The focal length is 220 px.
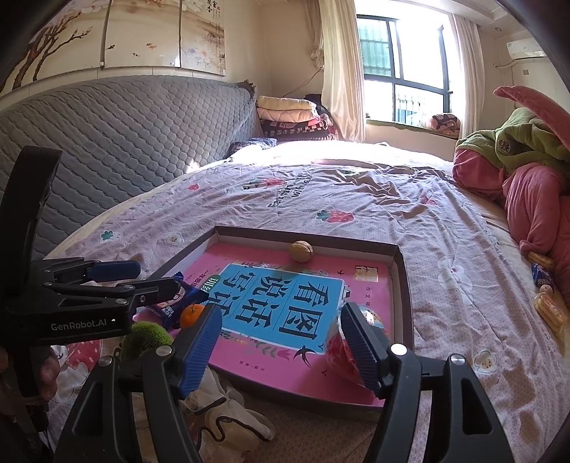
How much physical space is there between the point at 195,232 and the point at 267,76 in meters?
2.698

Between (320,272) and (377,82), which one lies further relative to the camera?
(377,82)

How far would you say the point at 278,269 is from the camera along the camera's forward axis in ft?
0.992

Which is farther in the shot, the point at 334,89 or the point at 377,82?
the point at 377,82

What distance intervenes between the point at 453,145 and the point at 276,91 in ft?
7.847

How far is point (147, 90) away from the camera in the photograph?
0.651m

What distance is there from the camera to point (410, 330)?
15.9cm

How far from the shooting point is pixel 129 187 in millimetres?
677

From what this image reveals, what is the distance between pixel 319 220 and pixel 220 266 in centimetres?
21.6

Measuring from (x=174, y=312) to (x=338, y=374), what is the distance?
0.578 feet

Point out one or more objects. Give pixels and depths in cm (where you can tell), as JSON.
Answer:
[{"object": "blue cookie packet", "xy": [175, 303]}, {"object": "foil egg toy", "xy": [337, 353], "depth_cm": 13.9}, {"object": "dark-rimmed shallow tray", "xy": [403, 285], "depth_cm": 21.9}, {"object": "walnut", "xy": [301, 251], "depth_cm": 30.0}, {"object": "green knitted ring", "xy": [146, 337]}, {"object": "grey padded headboard", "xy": [125, 135], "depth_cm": 61.3}]

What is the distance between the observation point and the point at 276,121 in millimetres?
1693

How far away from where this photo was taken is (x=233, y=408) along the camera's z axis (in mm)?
100

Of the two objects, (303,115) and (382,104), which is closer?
(303,115)

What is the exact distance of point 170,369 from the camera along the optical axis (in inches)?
2.48

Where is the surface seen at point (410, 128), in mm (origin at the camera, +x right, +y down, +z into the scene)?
(1598, -1515, 2099)

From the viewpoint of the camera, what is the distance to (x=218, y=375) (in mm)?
147

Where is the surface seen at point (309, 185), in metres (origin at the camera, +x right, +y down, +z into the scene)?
(0.074, -0.177, 0.587)
